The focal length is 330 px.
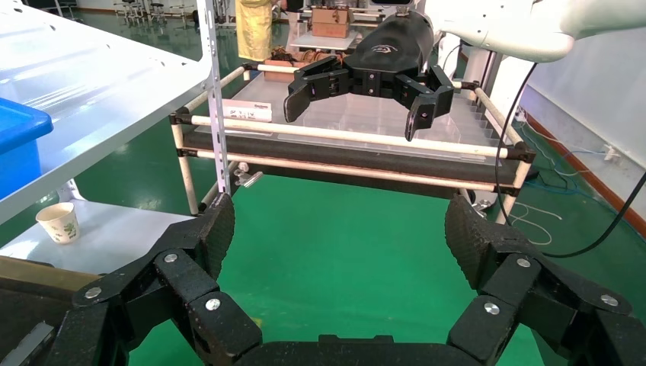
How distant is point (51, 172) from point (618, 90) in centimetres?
310.3

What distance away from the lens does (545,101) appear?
3.03 metres

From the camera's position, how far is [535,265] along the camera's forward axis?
105 millimetres

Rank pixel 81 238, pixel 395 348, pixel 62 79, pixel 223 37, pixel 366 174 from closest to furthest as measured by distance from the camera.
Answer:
pixel 395 348 < pixel 62 79 < pixel 81 238 < pixel 366 174 < pixel 223 37

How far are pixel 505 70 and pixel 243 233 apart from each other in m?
1.65

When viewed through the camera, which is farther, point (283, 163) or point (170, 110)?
point (283, 163)

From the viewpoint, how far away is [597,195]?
2308 mm

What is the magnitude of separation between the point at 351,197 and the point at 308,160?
0.952 feet

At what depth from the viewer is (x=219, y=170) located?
2.507 ft

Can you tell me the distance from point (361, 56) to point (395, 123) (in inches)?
34.29

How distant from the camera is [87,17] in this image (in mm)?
5109

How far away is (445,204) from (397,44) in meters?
0.53

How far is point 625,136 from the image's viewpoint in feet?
7.18

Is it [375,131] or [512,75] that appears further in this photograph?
[512,75]

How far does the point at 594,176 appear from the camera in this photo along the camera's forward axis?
7.783ft

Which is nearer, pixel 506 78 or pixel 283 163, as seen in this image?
pixel 283 163

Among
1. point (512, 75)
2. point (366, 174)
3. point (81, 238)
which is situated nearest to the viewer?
point (81, 238)

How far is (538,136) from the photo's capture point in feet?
10.06

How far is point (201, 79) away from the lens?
0.59m

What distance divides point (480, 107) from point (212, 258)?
1393mm

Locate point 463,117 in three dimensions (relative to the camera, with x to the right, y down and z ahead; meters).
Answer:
(0.522, -0.261, 1.232)

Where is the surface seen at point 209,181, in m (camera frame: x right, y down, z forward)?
(-0.728, -0.038, 2.105)

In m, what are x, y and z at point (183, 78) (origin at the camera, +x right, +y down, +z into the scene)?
(-0.252, -0.196, 0.595)
